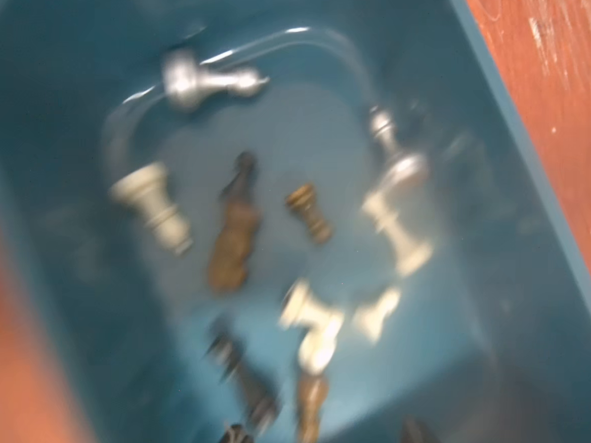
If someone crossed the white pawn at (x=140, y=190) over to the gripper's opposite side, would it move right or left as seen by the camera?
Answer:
right
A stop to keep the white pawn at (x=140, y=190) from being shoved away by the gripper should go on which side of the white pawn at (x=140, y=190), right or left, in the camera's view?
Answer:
left
